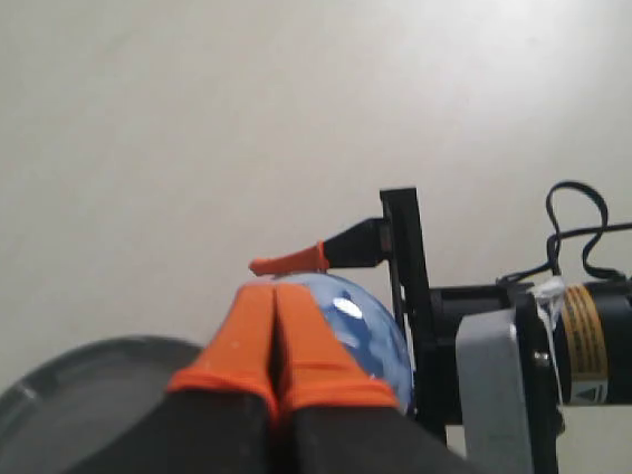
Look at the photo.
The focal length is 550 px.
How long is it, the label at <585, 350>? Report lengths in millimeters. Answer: 53 mm or so.
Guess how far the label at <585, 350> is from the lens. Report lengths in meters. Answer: 0.249 m from the camera.
